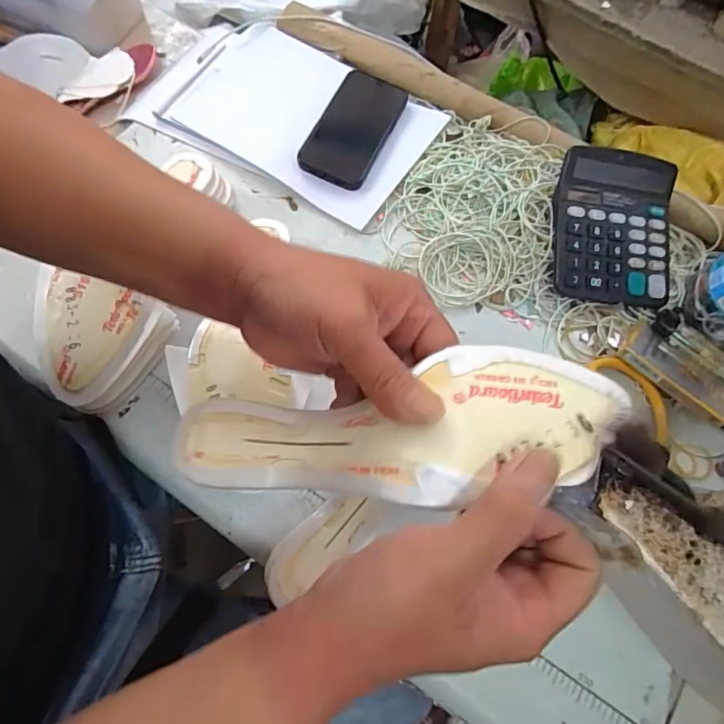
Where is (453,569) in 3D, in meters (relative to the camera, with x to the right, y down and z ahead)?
(0.035, 0.081, 0.186)

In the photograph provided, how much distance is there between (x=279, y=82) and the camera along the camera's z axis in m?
0.701

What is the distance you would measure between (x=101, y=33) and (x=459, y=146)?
1.458ft

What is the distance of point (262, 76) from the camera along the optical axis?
2.301ft

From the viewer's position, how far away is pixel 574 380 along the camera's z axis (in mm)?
244

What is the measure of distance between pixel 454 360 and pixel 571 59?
0.853m

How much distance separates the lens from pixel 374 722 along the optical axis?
1.410 feet

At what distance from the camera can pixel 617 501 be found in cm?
22.6

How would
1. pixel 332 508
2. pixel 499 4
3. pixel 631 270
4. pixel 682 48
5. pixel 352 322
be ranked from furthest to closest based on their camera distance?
1. pixel 499 4
2. pixel 682 48
3. pixel 631 270
4. pixel 332 508
5. pixel 352 322

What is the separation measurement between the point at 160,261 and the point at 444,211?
1.038 feet

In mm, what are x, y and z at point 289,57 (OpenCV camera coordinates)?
(-102, -427, 674)

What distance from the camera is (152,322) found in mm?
380

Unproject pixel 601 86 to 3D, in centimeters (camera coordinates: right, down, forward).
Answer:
(42.4, -48.7, 84.9)

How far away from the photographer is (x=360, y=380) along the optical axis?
0.760 feet

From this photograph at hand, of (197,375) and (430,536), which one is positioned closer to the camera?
(430,536)

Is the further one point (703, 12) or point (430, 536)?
point (703, 12)

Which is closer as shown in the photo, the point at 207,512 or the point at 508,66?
the point at 207,512

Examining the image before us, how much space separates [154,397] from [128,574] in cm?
15.2

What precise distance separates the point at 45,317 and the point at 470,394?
1.139ft

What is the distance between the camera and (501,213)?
19.11 inches

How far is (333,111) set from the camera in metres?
0.586

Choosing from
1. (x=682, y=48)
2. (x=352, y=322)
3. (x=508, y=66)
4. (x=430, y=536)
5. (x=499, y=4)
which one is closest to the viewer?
(x=430, y=536)

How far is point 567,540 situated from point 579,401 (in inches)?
2.63
